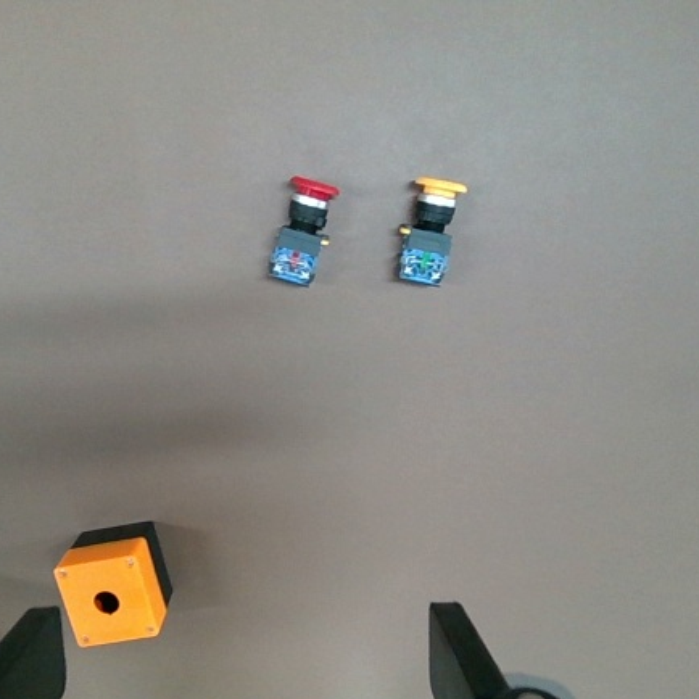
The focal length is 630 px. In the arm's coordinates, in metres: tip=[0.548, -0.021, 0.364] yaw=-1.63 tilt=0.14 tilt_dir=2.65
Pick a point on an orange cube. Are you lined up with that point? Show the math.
Orange cube: at (108, 583)
Going straight down, the gripper lands at: (295, 353)
Offset right in the image: about -0.155 m
Offset up in the image: about -0.180 m
Image right, in the arm's axes = (cos(yaw), sin(yaw)) = (cos(-1.63), sin(-1.63)) = (-0.059, -0.998)
Image up, in the arm's axes = (-sin(yaw), cos(yaw)) = (0.998, -0.059)
Move = offset right * image right + offset up * image up = -0.155 * (-0.059, -0.998) + (-0.180) * (0.998, -0.059) = (-0.170, 0.165) m
New position = tip + move = (0.548, -0.021) + (-0.170, 0.165) = (0.378, 0.144) m
Length of the move = sqrt((-0.170)^2 + 0.165^2) = 0.237 m
Lined up (within 0.02 m)? 0.237 >= 0.02, so no
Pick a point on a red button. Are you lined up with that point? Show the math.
Red button: at (303, 227)
Going straight down, the gripper lands at: (295, 353)
Offset right in the image: about 0.008 m
Offset up in the image: about 0.102 m
Image right, in the arm's axes = (cos(yaw), sin(yaw)) = (cos(-1.63), sin(-1.63)) = (-0.059, -0.998)
Image up, in the arm's axes = (-sin(yaw), cos(yaw)) = (0.998, -0.059)
Move = offset right * image right + offset up * image up = 0.008 * (-0.059, -0.998) + 0.102 * (0.998, -0.059) = (0.101, -0.014) m
New position = tip + move = (0.548, -0.021) + (0.101, -0.014) = (0.649, -0.035) m
Length of the move = sqrt(0.101^2 + (-0.014)^2) = 0.102 m
Lined up (within 0.02 m)? 0.102 >= 0.02, so no
